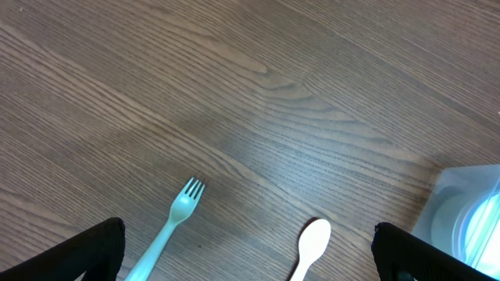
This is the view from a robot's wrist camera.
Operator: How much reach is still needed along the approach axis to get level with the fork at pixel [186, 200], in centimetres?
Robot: Around 16.6cm forward.
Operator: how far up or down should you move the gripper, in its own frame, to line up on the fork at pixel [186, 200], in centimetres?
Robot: The gripper should go 12.1cm down.
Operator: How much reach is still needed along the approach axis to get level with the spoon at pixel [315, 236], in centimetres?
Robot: Around 15.3cm forward.
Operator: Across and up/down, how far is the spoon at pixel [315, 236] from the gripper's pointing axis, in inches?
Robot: Move the gripper 3.1in right and 6.5in down.
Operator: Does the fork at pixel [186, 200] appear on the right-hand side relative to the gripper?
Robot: No
